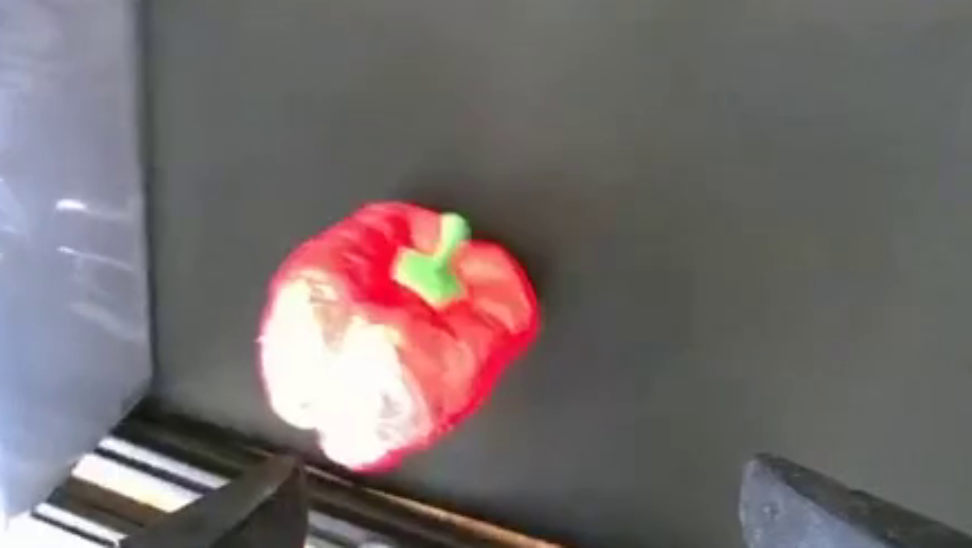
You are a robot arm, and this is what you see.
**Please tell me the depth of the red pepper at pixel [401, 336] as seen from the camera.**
It's 18.1 cm away.

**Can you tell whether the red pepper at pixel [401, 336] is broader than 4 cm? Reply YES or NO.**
YES

